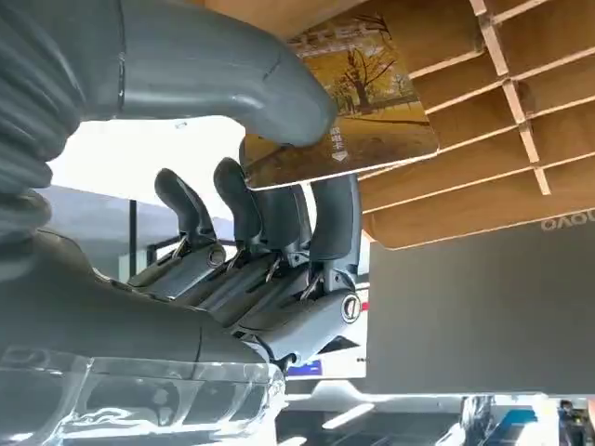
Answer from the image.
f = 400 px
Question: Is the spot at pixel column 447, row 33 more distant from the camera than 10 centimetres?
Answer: Yes.

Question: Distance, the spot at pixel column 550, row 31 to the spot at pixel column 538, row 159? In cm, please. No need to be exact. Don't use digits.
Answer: Six centimetres.

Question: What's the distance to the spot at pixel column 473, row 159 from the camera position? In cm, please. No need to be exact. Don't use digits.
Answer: Nineteen centimetres.

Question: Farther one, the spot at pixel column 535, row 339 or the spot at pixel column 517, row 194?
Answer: The spot at pixel column 535, row 339.

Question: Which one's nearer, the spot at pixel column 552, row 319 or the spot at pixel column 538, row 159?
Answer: The spot at pixel column 538, row 159.

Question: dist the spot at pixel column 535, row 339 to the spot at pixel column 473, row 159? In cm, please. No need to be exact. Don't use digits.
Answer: Fifteen centimetres.

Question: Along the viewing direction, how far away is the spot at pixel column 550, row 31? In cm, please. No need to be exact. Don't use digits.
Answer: Thirteen centimetres.

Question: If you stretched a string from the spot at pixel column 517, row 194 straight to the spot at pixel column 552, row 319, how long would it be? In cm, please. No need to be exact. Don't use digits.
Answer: Twelve centimetres.

